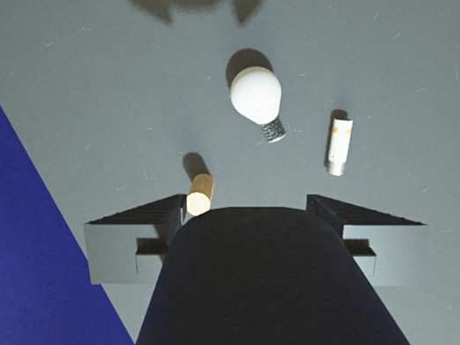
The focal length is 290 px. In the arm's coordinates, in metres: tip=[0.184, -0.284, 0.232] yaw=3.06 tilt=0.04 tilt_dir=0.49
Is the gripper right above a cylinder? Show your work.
Cylinder: pixel (200, 194)
Going straight down, the gripper lands at: (242, 124)
Error right in the picture ≈ -0.049 m
Error up in the picture ≈ -0.071 m
Picture right, in the arm's axes = (cos(yaw), sin(yaw)) = (cos(3.06), sin(3.06)) = (-0.997, 0.082)
Picture up, in the arm's axes = (-sin(yaw), cos(yaw)) = (-0.082, -0.997)
Move = error right * picture right + error up * picture up = -0.049 * (-0.997, 0.082) + (-0.071) * (-0.082, -0.997) = (0.055, 0.067) m
Goal = tip + move = (0.184, -0.284) + (0.055, 0.067) = (0.239, -0.217) m
Length of the move = sqrt(0.055^2 + 0.067^2) = 0.087 m
Lined up (within 0.02 m)? 0.087 >= 0.02, so no
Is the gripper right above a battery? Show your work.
Battery: pixel (339, 145)
Going straight down, the gripper lands at: (242, 124)
Error right in the picture ≈ 0.118 m
Error up in the picture ≈ -0.022 m
Picture right, in the arm's axes = (cos(yaw), sin(yaw)) = (cos(3.06), sin(3.06)) = (-0.997, 0.082)
Picture up, in the arm's axes = (-sin(yaw), cos(yaw)) = (-0.082, -0.997)
Move = error right * picture right + error up * picture up = 0.118 * (-0.997, 0.082) + (-0.022) * (-0.082, -0.997) = (-0.116, 0.032) m
Goal = tip + move = (0.184, -0.284) + (-0.116, 0.032) = (0.068, -0.252) m
Length of the move = sqrt((-0.116)^2 + 0.032^2) = 0.120 m
Lined up (within 0.02 m)? 0.120 >= 0.02, so no
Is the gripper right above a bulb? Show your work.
Bulb: pixel (259, 99)
Going straight down, the gripper lands at: (242, 124)
Error right in the picture ≈ 0.016 m
Error up in the picture ≈ 0.039 m
Picture right, in the arm's axes = (cos(yaw), sin(yaw)) = (cos(3.06), sin(3.06)) = (-0.997, 0.082)
Picture up, in the arm's axes = (-sin(yaw), cos(yaw)) = (-0.082, -0.997)
Move = error right * picture right + error up * picture up = 0.016 * (-0.997, 0.082) + 0.039 * (-0.082, -0.997) = (-0.019, -0.038) m
Goal = tip + move = (0.184, -0.284) + (-0.019, -0.038) = (0.165, -0.322) m
Length of the move = sqrt((-0.019)^2 + (-0.038)^2) = 0.042 m
Lined up (within 0.02 m)? 0.042 >= 0.02, so no
